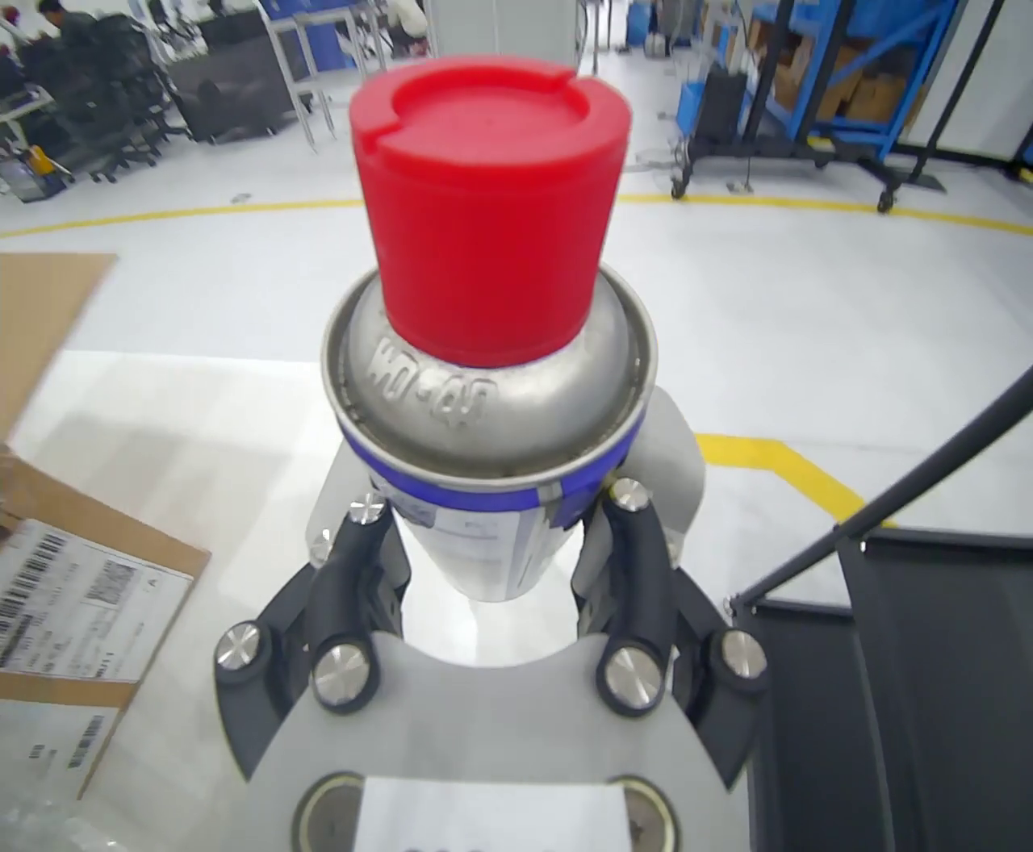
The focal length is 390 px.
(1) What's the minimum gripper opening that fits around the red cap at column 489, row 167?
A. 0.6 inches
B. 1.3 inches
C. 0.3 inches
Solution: B
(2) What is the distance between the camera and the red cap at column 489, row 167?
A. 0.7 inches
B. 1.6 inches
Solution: B
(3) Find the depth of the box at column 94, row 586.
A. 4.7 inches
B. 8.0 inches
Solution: B
